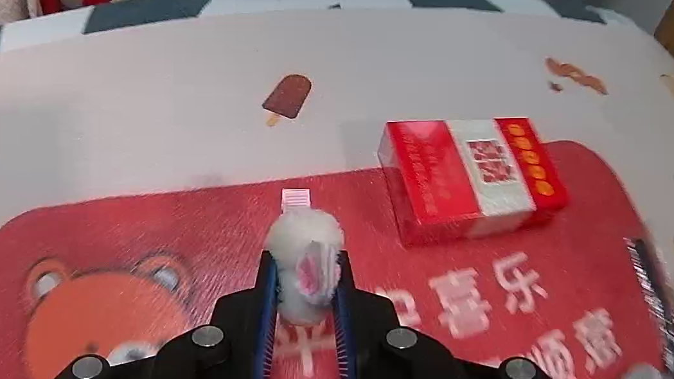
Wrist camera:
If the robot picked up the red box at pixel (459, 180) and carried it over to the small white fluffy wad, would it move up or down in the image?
down
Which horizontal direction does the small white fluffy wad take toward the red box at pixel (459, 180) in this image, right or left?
right
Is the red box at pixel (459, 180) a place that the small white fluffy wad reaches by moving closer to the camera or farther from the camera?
farther
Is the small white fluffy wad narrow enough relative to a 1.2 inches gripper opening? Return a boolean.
true
